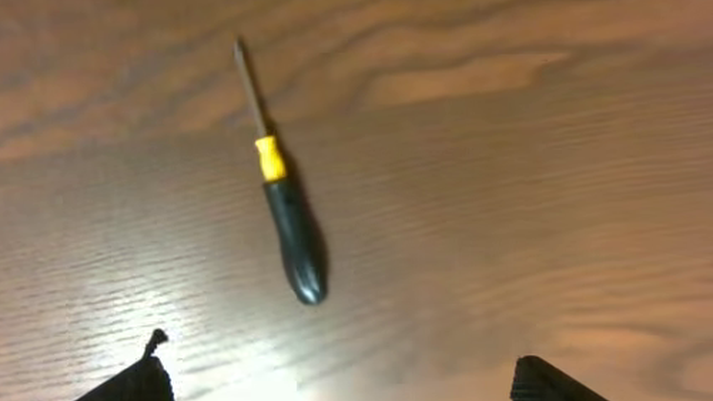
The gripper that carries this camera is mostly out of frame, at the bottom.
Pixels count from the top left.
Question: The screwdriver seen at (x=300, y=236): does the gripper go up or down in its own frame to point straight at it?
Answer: down

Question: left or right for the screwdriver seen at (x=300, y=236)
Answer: left

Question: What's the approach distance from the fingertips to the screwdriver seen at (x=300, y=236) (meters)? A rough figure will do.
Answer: 0.16 meters

